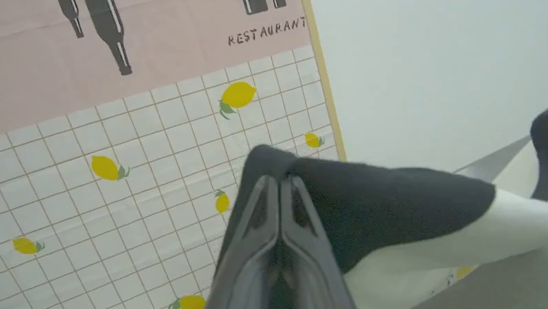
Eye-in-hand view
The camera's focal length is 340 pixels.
Prompt: Depth estimate for the surface at <198, 264>, please. I need it in cm.
Response: approx. 71.9 cm

Prompt: The surface at <363, 127> and the surface at <186, 211>: which of them is farther from the lens?
Response: the surface at <363, 127>

Prompt: Which of the surface at <419, 78> or the surface at <46, 178> is the shorter distance from the camera?
Response: the surface at <46, 178>

Prompt: What's the distance from my viewpoint to the surface at <413, 91>? I need it in cm.
Response: approx. 104.2 cm

Prompt: Can you tell how far the surface at <379, 114> is from the camera? I need it in cm.
Response: approx. 101.1 cm

